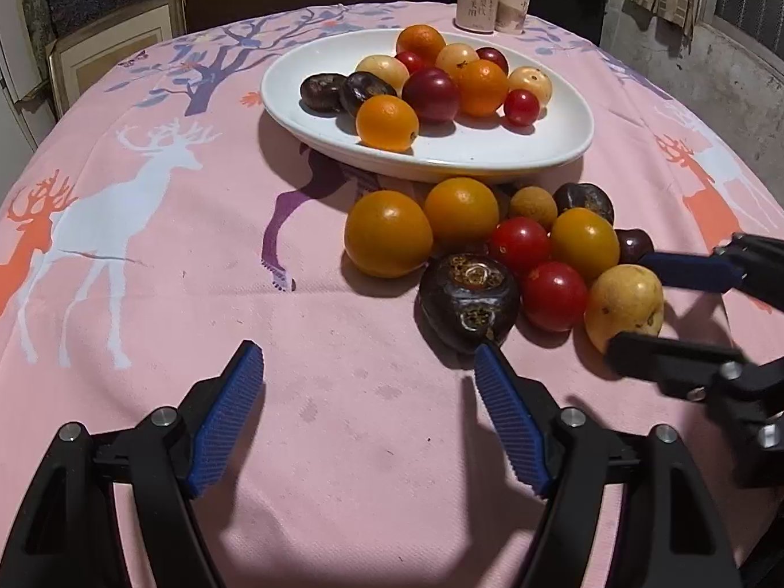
In which direction, left or right, would the red tomato at (552, 291) need to slide to be horizontally centred in this wrist-camera image?
(a) right
(b) left
=> b
would the red tomato at (552, 291) travel farther from the camera or closer to it on its way to the white plate at (486, 149)?
(a) closer
(b) farther
=> b
Assuming the yellow fruit at (625, 296) stays put, should the white plate at (486, 149) be carried down or up in the picture to reach it?
(a) down
(b) up
=> a
To bring the yellow fruit at (625, 296) to the orange at (387, 229), should the robot move it toward the left or the right side of the image?
(a) right
(b) left
=> b
relative to the camera, is the white plate at (486, 149) farther or closer than the orange at (387, 229)?
(a) closer
(b) farther
=> b
Would you say the orange at (387, 229) is wider than 2cm?
(a) Yes
(b) No
=> a
I need the white plate at (486, 149) at the yellow fruit at (625, 296). Do I move it left or right in the picture?
(a) left
(b) right
=> b
To get the white plate at (486, 149) over to the yellow fruit at (625, 296), would it have to move closer to the camera or farther from the camera?
(a) farther
(b) closer
=> b
